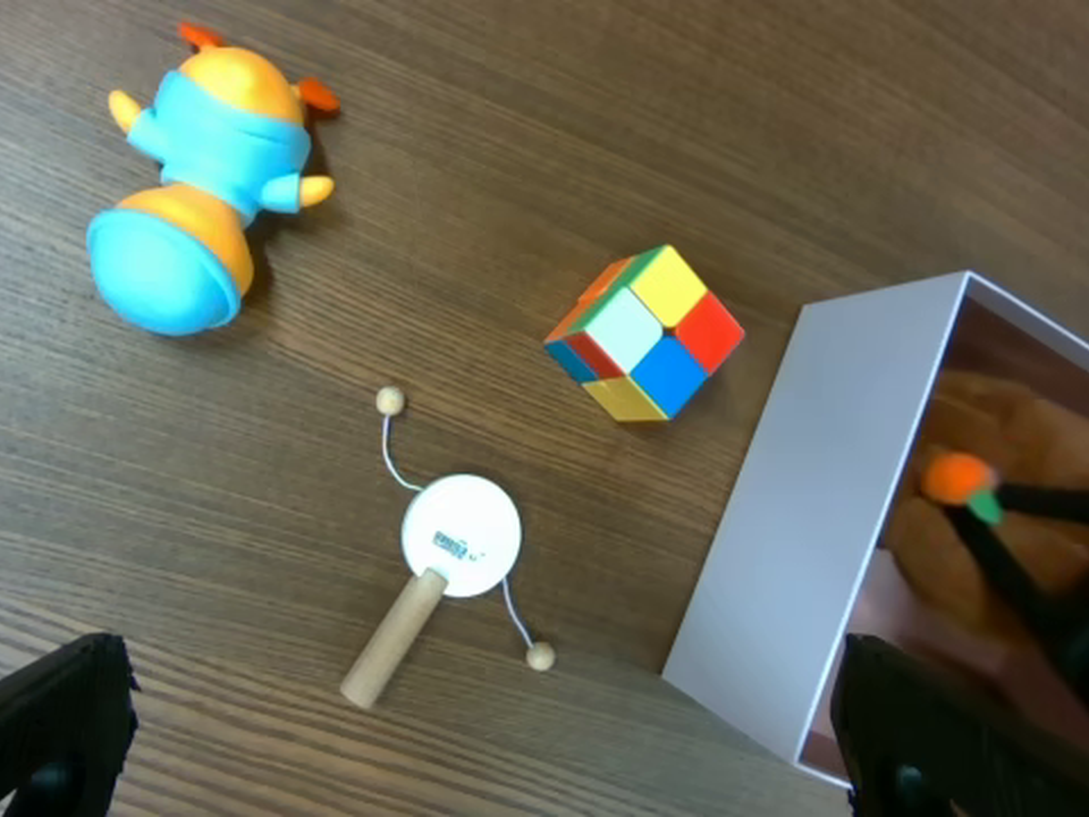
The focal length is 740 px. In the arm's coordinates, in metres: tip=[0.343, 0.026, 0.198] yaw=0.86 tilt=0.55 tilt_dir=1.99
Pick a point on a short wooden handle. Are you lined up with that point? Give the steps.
Short wooden handle: pixel (407, 616)
Going straight down, the gripper lands at: (353, 507)
Error right in the image ≈ 0.020 m
Error up in the image ≈ -0.042 m
Image right, in the arm's axes = (cos(yaw), sin(yaw)) = (cos(0.86), sin(0.86)) = (0.652, 0.758)
Image up, in the arm's axes = (-sin(yaw), cos(yaw)) = (-0.758, 0.652)
Move = error right * image right + error up * image up = 0.020 * (0.652, 0.758) + (-0.042) * (-0.758, 0.652) = (0.045, -0.012) m
New position = tip + move = (0.343, 0.026) + (0.045, -0.012) = (0.388, 0.014) m
Length of the move = sqrt(0.045^2 + (-0.012)^2) = 0.047 m
Lined up (within 0.02 m)? 0.047 >= 0.02, so no
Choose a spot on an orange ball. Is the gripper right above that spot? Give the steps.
Orange ball: pixel (956, 475)
Going straight down, the gripper lands at: (353, 507)
Error right in the image ≈ 0.228 m
Error up in the image ≈ 0.016 m
Image right, in the arm's axes = (cos(yaw), sin(yaw)) = (cos(0.86), sin(0.86)) = (0.652, 0.758)
Image up, in the arm's axes = (-sin(yaw), cos(yaw)) = (-0.758, 0.652)
Move = error right * image right + error up * image up = 0.228 * (0.652, 0.758) + 0.016 * (-0.758, 0.652) = (0.137, 0.183) m
New position = tip + move = (0.343, 0.026) + (0.137, 0.183) = (0.480, 0.209) m
Length of the move = sqrt(0.137^2 + 0.183^2) = 0.229 m
Lined up (within 0.02 m)? 0.229 >= 0.02, so no
